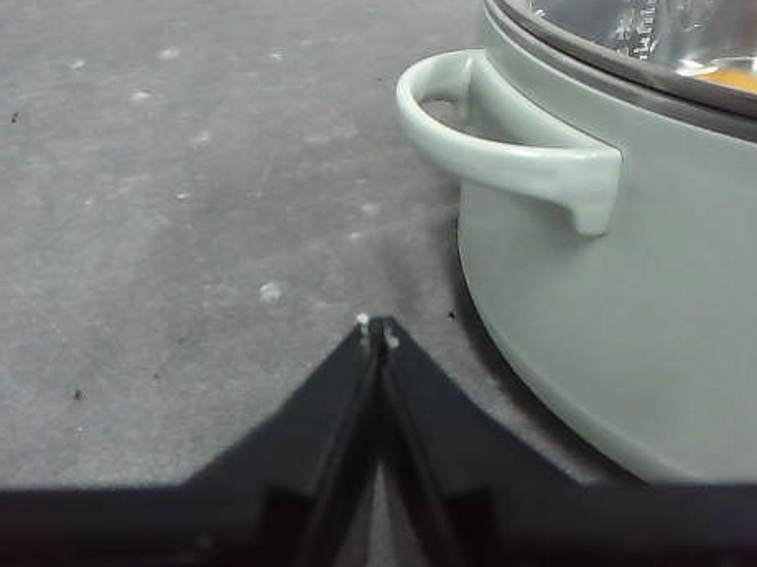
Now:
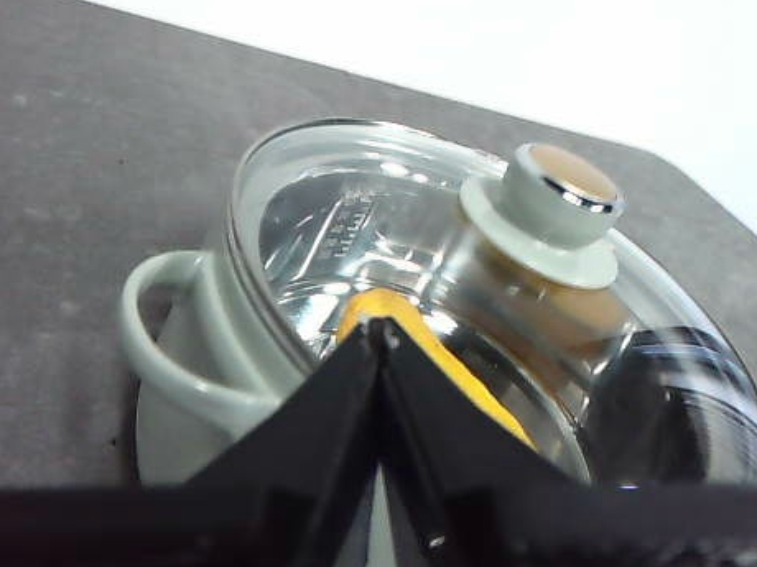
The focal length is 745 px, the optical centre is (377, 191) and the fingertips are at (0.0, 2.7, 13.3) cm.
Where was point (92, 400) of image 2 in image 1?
[419, 281]
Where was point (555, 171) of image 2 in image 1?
out of view
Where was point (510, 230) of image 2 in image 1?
out of view
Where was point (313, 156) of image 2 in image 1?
out of view
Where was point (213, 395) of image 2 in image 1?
[532, 159]
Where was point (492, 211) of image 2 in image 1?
out of view
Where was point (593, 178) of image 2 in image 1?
out of view
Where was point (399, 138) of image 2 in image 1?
out of view
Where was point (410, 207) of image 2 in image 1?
out of view
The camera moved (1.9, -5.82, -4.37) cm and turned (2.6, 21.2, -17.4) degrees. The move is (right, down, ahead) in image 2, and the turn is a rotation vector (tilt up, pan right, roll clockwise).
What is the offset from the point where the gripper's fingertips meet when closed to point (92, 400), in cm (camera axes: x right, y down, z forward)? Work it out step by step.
Match in image 1: (419, 281)
Lens distortion: small
Corrected for the turn = (419, 281) rotated by (-2.6, -21.2, 17.4) degrees = (102, 287)
Disparity in y = 287 - 400 = -113 px
Pixels from centre = 287 - 191 = 96 px
Depth = (focal length * move down - pixels from centre * move ahead) / disparity = (745 * (-5.82) - 96 * (-4.37)) / (-113) = (-4335.9 - (-419.52)) / (-113) = -3916.38 / (-113) = 34.7 cm
Right of the camera = (x - centre x) * depth / focal length = (92 - 377) * 34.7 / 745 = -13.3 cm
Down from the camera = (y - centre y) * depth / focal length = (400 - 191) * 34.7 / 745 = 9.7 cm
Offset = (right, down, depth) - fingertips = (-13.3, 9.7, 34.7) - (0.0, 2.7, 13.3) = (-13.3, 7.0, 21.4) cm
Would the fingertips close on that exact spot? no
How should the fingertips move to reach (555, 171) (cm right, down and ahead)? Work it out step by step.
Match in image 1: out of view, so can't triangulate
Estimated depth ≈ 28.2 cm
Right of the camera = (x - centre x) * depth / focal length = (555 - 377) * 28.2 / 745 = 6.7 cm
Down from the camera = (y - centre y) * depth / focal length = (171 - 191) * 28.2 / 745 = -0.8 cm
Offset = (right, down, depth) - fingertips = (6.7, -0.8, 28.2) - (0.0, 2.7, 13.3) = (6.7, -3.5, 14.9) cm
Would the fingertips close on that exact spot? no
